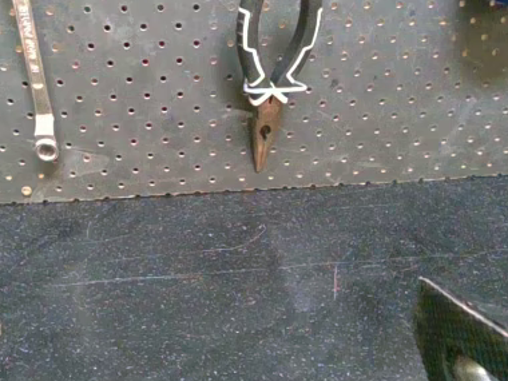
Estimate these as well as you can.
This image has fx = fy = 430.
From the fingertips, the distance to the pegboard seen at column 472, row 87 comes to 0.36 meters.
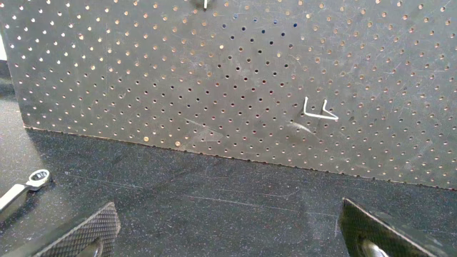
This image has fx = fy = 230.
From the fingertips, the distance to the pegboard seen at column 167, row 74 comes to 0.27 meters.
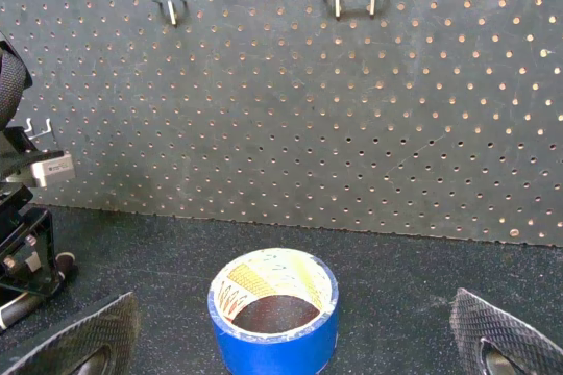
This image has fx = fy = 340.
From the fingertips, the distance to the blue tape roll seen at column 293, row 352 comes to 0.14 meters.
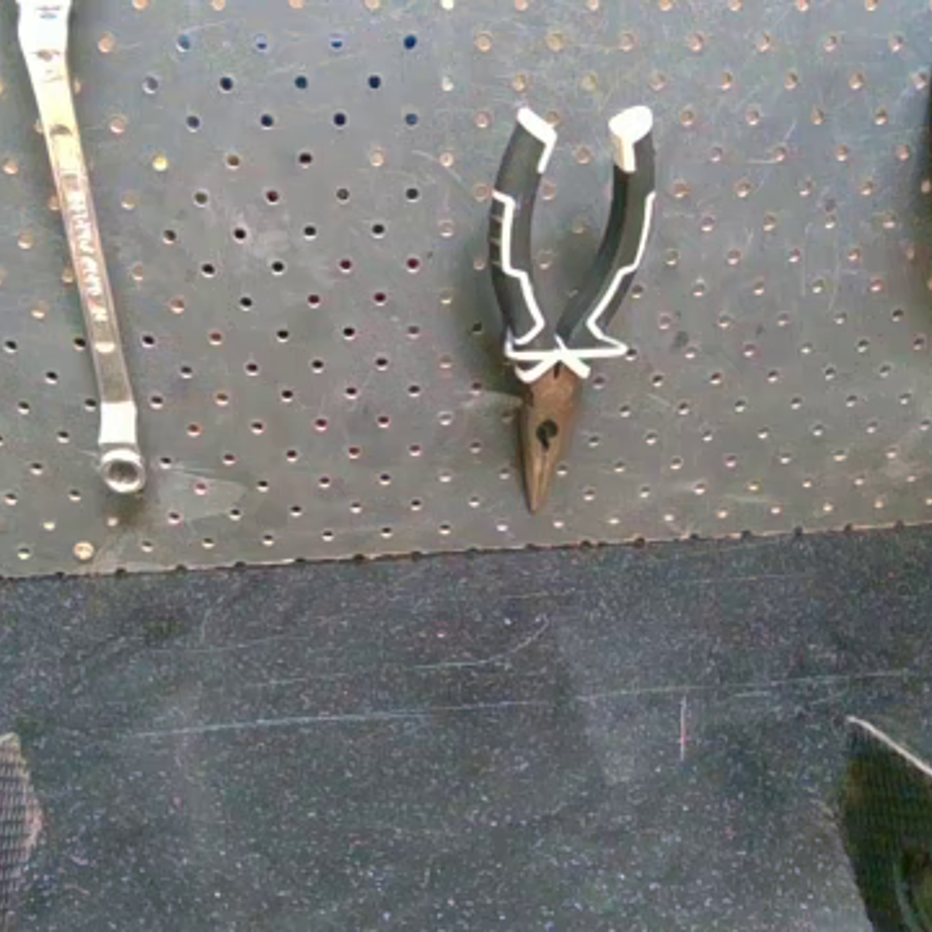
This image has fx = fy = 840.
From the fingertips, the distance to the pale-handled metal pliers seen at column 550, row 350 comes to 0.24 meters.
